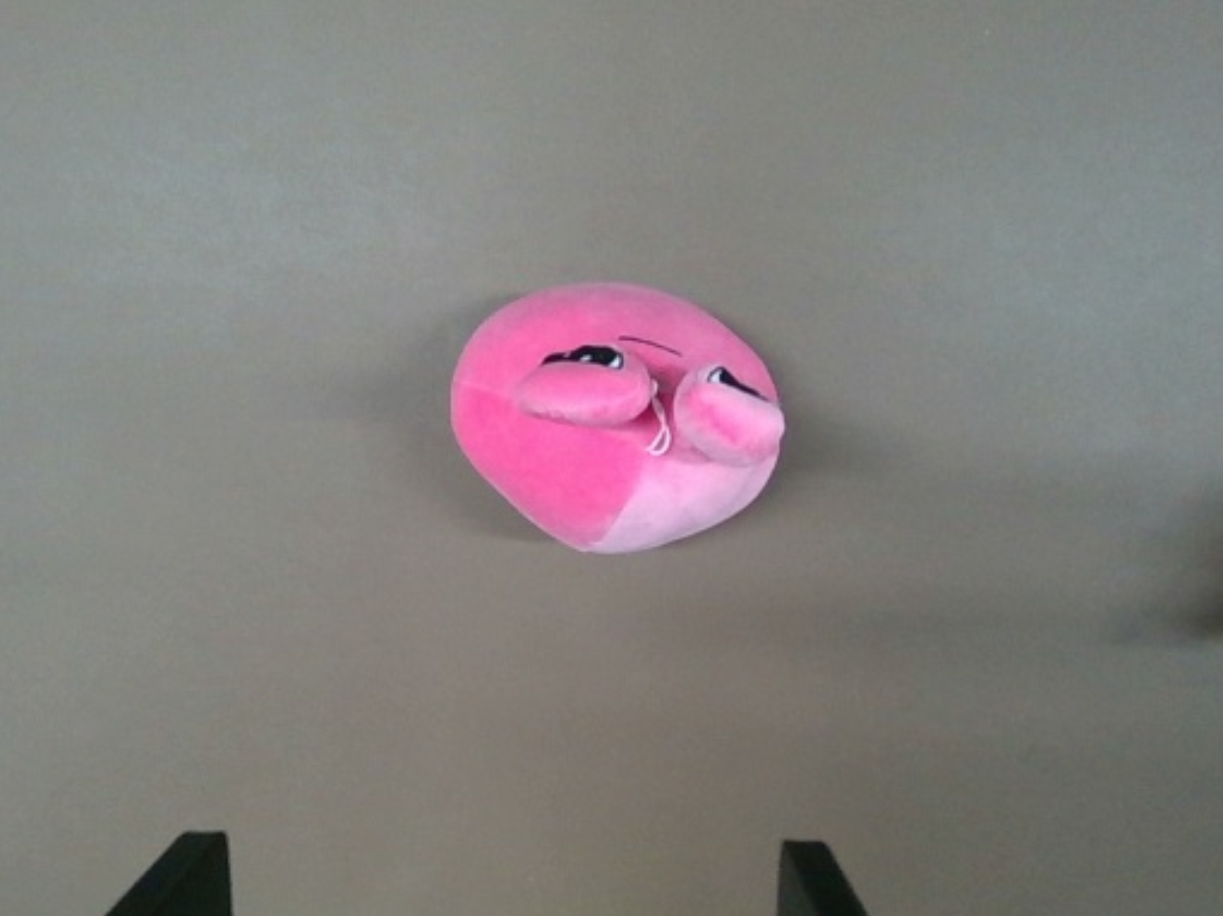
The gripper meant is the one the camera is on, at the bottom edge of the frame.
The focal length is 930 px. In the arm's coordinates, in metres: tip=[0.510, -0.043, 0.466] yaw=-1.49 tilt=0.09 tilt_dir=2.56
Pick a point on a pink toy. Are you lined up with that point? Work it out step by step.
Pink toy: pixel (622, 418)
Going straight down, the gripper lands at: (585, 533)
Offset right in the image: about 0.023 m
Offset up in the image: about 0.078 m
Image right, in the arm's axes = (cos(yaw), sin(yaw)) = (cos(-1.49), sin(-1.49)) = (0.081, -0.997)
Image up, in the arm's axes = (-sin(yaw), cos(yaw)) = (0.997, 0.081)
Move = offset right * image right + offset up * image up = 0.023 * (0.081, -0.997) + 0.078 * (0.997, 0.081) = (0.080, -0.017) m
New position = tip + move = (0.510, -0.043) + (0.080, -0.017) = (0.590, -0.060) m
Length of the move = sqrt(0.080^2 + (-0.017)^2) = 0.082 m
Lined up (within 0.02 m)? 0.082 >= 0.02, so no
